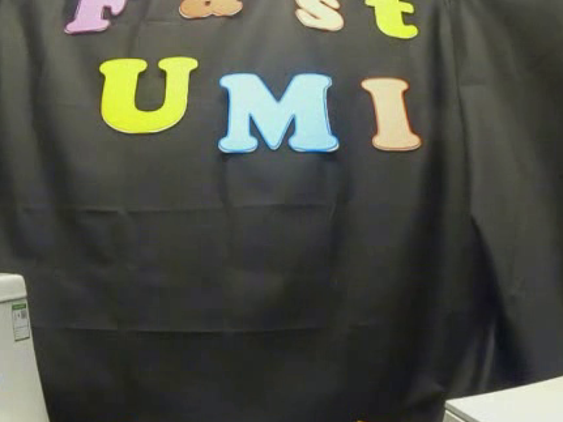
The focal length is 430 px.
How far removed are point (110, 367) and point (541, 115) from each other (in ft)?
4.918

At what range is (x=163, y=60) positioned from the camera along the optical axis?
1.320 meters

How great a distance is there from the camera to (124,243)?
1186 mm

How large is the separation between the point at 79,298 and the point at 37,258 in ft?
0.640

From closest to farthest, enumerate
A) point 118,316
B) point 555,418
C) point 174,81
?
1. point 555,418
2. point 118,316
3. point 174,81

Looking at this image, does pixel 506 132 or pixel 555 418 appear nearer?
pixel 555 418

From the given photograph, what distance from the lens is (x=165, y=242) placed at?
120.2 centimetres

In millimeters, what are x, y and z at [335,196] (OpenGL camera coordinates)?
(162, 52, -1288)

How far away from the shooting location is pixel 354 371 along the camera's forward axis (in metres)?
1.198

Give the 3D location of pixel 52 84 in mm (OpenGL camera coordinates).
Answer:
(-743, 503, -1221)

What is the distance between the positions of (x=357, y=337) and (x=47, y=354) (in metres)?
0.950

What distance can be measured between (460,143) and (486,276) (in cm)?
49.9

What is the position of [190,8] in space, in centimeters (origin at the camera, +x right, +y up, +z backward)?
(-32.0, 86.6, -139.1)

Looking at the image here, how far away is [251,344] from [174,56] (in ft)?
3.569

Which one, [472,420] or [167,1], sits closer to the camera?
[472,420]

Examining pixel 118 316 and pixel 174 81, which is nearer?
pixel 118 316

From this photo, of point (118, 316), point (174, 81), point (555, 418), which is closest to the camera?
point (555, 418)

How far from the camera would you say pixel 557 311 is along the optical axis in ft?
2.893

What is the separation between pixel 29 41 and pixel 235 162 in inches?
37.38

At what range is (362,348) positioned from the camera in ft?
3.979

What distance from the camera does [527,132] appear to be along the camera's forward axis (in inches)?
42.42

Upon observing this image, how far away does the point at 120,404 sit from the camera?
108.8 cm

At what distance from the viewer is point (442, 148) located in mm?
1342
